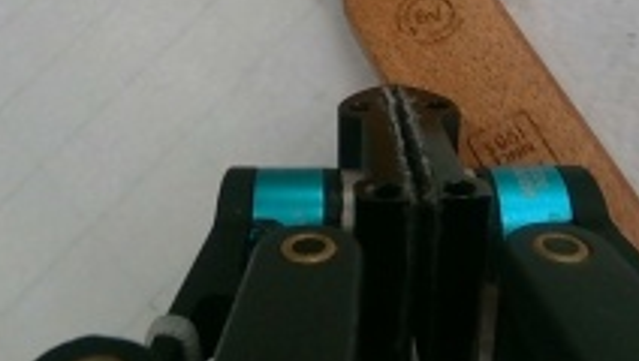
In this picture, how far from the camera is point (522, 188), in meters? Around 0.074 m.
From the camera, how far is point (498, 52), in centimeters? That's 10.1 cm.
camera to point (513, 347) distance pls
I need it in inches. 2.7 in from the camera.
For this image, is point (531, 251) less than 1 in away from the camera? Nope
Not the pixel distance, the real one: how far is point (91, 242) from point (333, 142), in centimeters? My estimate is 4.7 cm.
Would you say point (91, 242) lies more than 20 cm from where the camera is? Nope
